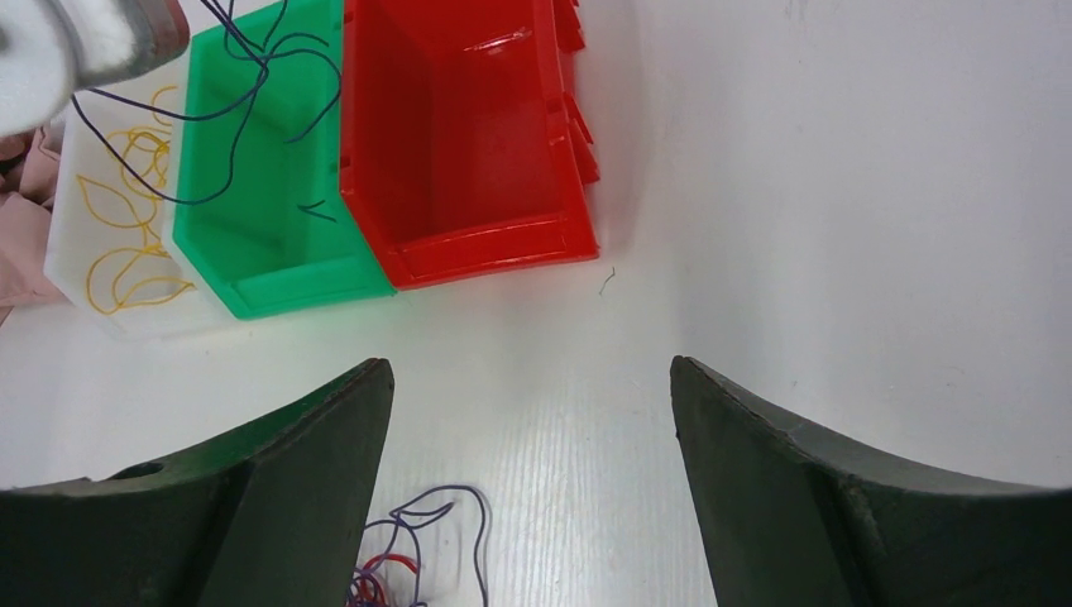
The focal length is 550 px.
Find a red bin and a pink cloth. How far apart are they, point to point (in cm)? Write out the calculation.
Red bin: at (467, 161), depth ≈ 34.8 cm
Pink cloth: at (28, 180), depth ≈ 48.7 cm
Difference across the image ≈ 41.2 cm
Depth difference = 48.7 - 34.8 = 13.9 cm
Distance = √(difference across the image² + depth difference²) = √(41.2² + 13.9²) = 43.5 cm
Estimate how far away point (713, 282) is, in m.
0.28
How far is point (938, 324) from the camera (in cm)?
24.1
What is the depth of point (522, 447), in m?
0.30
